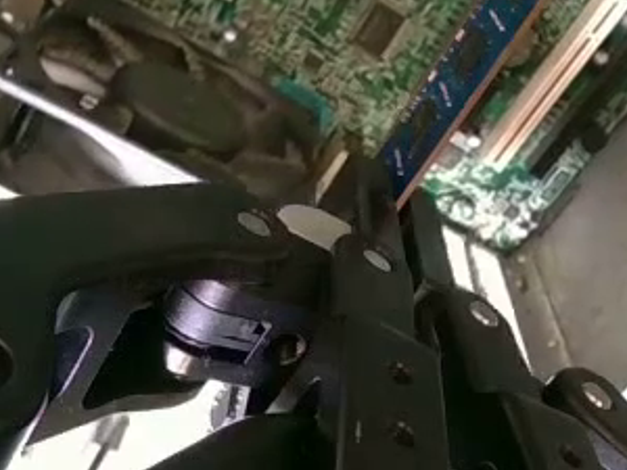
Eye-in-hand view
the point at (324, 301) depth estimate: 11.0 centimetres
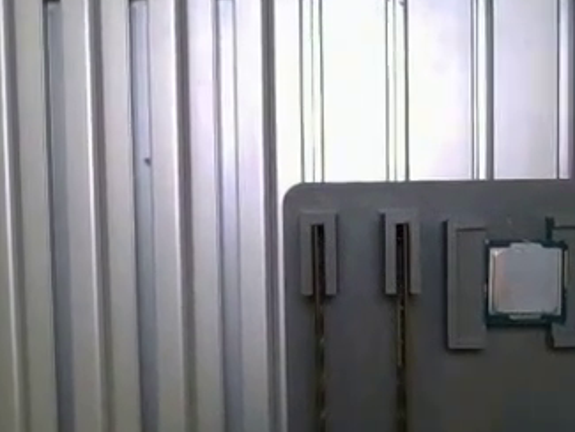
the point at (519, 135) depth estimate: 31.7 centimetres
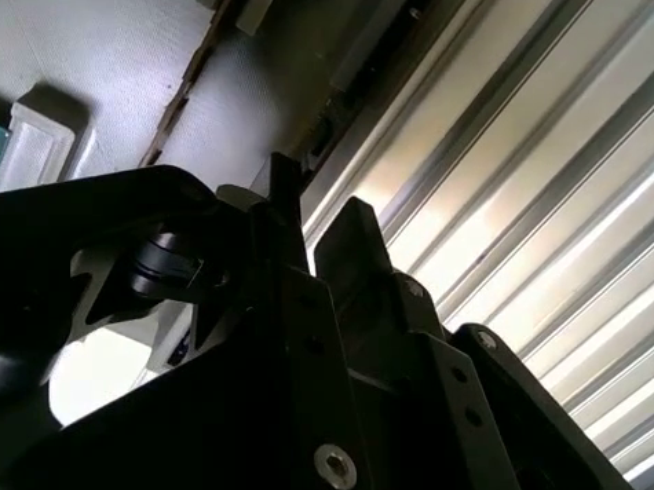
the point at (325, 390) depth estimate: 7.3 centimetres
